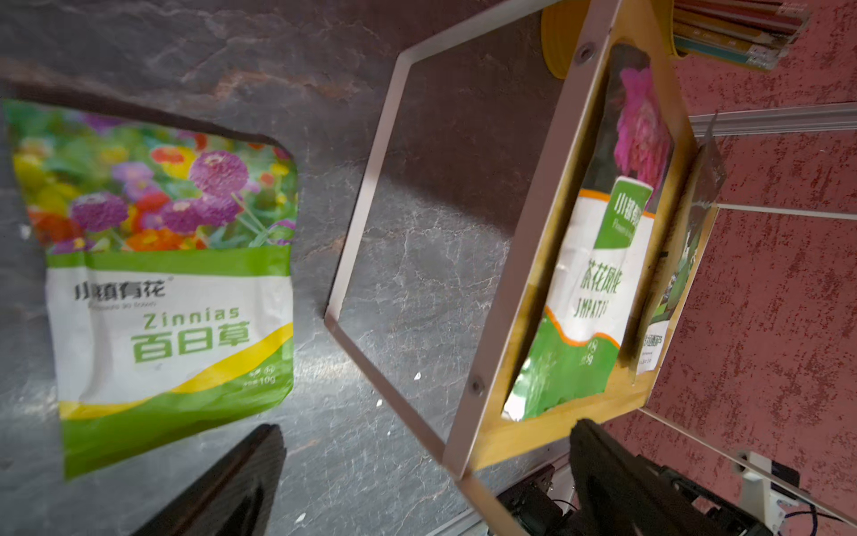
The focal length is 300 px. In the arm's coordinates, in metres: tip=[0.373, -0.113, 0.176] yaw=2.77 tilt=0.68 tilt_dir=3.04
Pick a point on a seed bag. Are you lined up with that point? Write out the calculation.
Seed bag: at (572, 354)
Where the gripper would land, going straight down: (289, 286)
Gap right in the picture ≈ 0.091 m
Gap up in the picture ≈ -0.007 m
Picture right, in the arm's axes = (cos(yaw), sin(yaw)) = (cos(2.77), sin(2.77)) = (-0.932, 0.363)
Picture up, in the arm's axes = (-sin(yaw), cos(yaw)) = (-0.363, -0.932)
Move = gap right × picture right + gap up × picture up = 0.091 × (-0.932, 0.363) + (-0.007) × (-0.363, -0.932) = (-0.082, 0.040) m
Target = tip + move = (0.373, -0.113) + (-0.082, 0.040) = (0.291, -0.073) m
Distance to move = √((-0.082)² + 0.040²) = 0.091 m
Lined up (within 0.02 m)? 0.091 ≥ 0.02, so no
